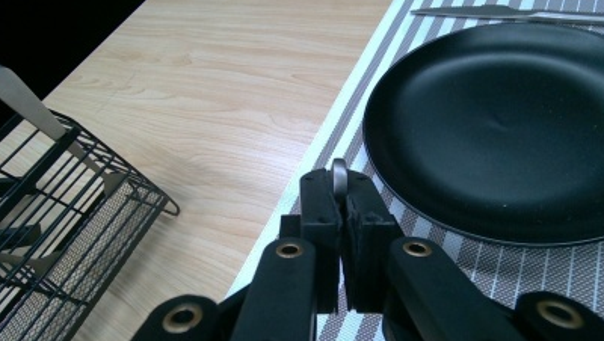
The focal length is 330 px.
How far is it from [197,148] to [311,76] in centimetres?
15.1

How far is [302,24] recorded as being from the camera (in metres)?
0.433

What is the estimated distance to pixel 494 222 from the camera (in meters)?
0.214

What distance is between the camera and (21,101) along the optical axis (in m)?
0.175

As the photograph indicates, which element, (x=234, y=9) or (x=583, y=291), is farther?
(x=234, y=9)

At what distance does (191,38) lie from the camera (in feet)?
1.651

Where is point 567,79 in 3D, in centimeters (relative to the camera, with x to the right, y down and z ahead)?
(21.5, -7.4, 26.2)

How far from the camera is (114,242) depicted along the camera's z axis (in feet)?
1.034

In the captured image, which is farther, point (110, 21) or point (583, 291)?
point (110, 21)

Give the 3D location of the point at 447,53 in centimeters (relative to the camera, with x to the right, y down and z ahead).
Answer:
(13.6, -10.9, 30.3)

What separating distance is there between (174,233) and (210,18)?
36.5cm

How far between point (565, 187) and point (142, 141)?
1.369ft

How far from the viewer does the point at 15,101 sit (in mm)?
172

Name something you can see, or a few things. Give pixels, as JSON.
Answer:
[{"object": "fork handle", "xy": [338, 175]}]

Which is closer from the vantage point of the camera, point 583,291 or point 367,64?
point 583,291

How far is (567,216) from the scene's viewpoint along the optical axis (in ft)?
0.675

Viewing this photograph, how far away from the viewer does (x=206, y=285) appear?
0.270 metres

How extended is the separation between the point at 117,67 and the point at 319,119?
382mm
